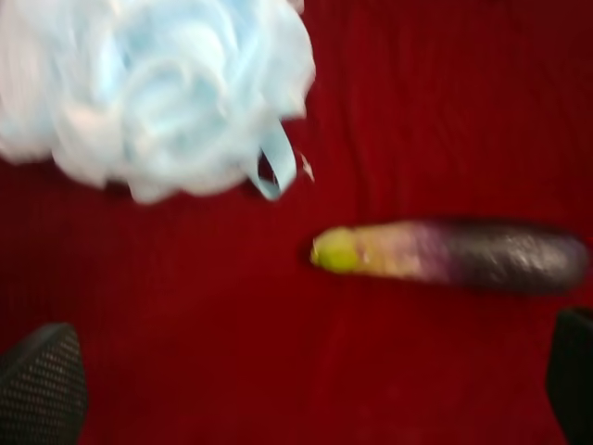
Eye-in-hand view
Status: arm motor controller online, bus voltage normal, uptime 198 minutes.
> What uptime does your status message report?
198 minutes
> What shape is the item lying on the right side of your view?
It is long and rounded, tapering towards its left end.
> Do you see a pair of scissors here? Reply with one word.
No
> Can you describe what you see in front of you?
I see a fluffy pale blue bath pouf with a ribbon loop at the upper left and what looks like a purple eggplant with a pale, greenish end on the right. They are on a deep red surface, and the dark tips of my gripper show at the lower left and right edges. The picture is somewhat blurry.
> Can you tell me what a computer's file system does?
It organises how files are stored, named and found on a storage drive.
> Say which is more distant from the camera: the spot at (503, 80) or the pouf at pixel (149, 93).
The spot at (503, 80)
